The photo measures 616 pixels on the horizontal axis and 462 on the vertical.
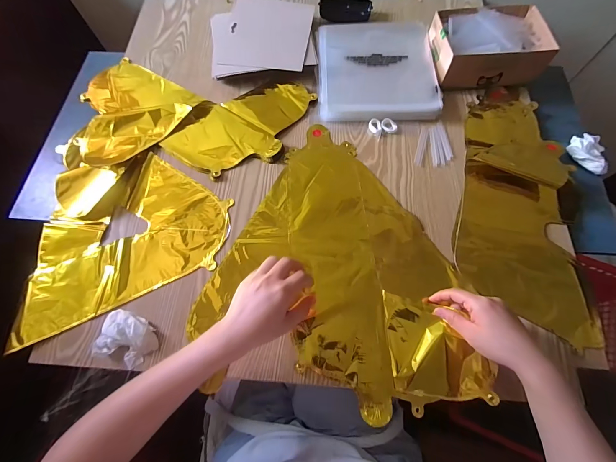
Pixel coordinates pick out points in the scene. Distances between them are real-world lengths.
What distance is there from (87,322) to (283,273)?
30.1 centimetres

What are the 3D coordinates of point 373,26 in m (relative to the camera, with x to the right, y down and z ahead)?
(0.134, -0.422, 0.606)

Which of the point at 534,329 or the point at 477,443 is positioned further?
the point at 477,443

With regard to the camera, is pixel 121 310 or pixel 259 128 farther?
pixel 259 128

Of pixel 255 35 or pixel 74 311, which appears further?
pixel 255 35

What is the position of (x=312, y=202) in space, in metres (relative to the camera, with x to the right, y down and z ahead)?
(0.008, -0.046, 0.480)

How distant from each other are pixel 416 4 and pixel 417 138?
380 millimetres

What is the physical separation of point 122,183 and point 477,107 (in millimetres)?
651

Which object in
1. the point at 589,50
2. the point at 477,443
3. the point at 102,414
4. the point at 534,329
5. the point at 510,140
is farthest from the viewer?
the point at 589,50

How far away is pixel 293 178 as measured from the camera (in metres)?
0.49

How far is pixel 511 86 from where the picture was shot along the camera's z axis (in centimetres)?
55.1

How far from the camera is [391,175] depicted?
0.50 meters

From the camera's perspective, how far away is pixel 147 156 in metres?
0.52

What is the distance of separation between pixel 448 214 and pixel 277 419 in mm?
431

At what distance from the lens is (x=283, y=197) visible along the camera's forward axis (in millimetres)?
484

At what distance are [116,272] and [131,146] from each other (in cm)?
23.3

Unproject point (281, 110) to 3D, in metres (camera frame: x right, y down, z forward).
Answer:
(-0.050, -0.226, 0.549)

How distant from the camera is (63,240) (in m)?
0.47

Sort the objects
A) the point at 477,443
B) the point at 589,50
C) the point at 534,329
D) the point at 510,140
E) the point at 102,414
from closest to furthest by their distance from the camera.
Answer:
the point at 102,414
the point at 534,329
the point at 510,140
the point at 477,443
the point at 589,50

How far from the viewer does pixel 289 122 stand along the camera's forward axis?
0.54 meters

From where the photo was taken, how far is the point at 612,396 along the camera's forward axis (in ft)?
1.89

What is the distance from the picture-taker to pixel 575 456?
0.987ft

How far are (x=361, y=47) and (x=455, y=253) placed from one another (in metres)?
0.43
